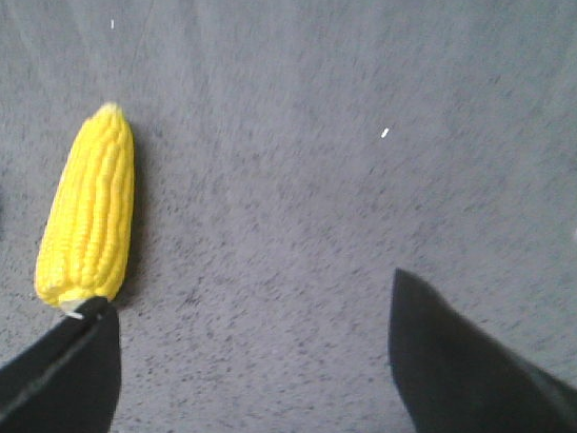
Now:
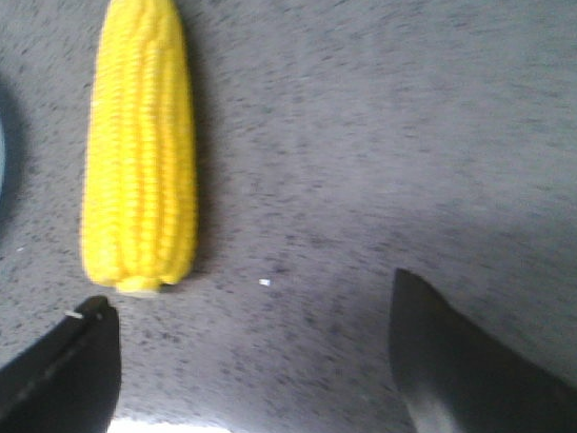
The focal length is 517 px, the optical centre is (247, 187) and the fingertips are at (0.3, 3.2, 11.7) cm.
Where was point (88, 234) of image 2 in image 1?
[43, 257]
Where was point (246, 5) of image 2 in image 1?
[182, 138]
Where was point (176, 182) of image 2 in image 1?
[116, 226]
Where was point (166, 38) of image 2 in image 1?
[122, 143]
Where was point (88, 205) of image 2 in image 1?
[46, 239]
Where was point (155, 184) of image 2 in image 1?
[100, 223]
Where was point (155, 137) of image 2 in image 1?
[105, 195]
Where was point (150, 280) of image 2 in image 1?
[86, 290]
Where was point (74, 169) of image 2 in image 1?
[33, 237]
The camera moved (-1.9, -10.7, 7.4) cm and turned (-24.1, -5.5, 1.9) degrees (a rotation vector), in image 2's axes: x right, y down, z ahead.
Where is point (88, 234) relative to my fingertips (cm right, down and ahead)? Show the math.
Match in image 1: (43, 257)
Lens distortion: small
Without the rotation = (43, 257) rotated by (24.1, 5.5, -1.9) degrees = (93, 42)
Shift in y = 42 - 234 = -192 px
Pixels from centre = 42 - 187 = -145 px
Depth = (focal length * move down - pixels from centre * move ahead) / shift = (517 * (-10.7) - (-145) * 7.4) / (-192) = (-5531.9 - (-1073)) / (-192) = -4458.9 / (-192) = 23.2 cm
Right of the camera = (x - centre x) * depth / focal length = (88 - 247) * 23.2 / 517 = -7.1 cm
Down from the camera = (y - centre y) * depth / focal length = (234 - 187) * 23.2 / 517 = 2.1 cm
Offset = (right, down, depth) - fingertips = (-7.1, 2.1, 23.2) - (0.3, 3.2, 11.7) = (-7.4, -1.1, 11.5) cm
Is that point where the fingertips would close? no
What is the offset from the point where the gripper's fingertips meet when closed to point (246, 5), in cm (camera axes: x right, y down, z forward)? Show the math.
Match in image 1: (182, 138)
Lens distortion: small
Without the rotation = (182, 138) rotated by (24.1, 5.5, -1.9) degrees = (221, -102)
Shift in y = -102 - 5 = -107 px
Pixels from centre = -102 - 187 = -289 px
Depth = (focal length * move down - pixels from centre * move ahead) / shift = (517 * (-10.7) - (-289) * 7.4) / (-107) = (-5531.9 - (-2138.6)) / (-107) = -3393.3 / (-107) = 31.7 cm
Right of the camera = (x - centre x) * depth / focal length = (246 - 247) * 31.7 / 517 = -0.1 cm
Down from the camera = (y - centre y) * depth / focal length = (5 - 187) * 31.7 / 517 = -11.2 cm
Offset = (right, down, depth) - fingertips = (-0.1, -11.2, 31.7) - (0.3, 3.2, 11.7) = (-0.4, -14.4, 20.0) cm
Is that point where the fingertips would close? no
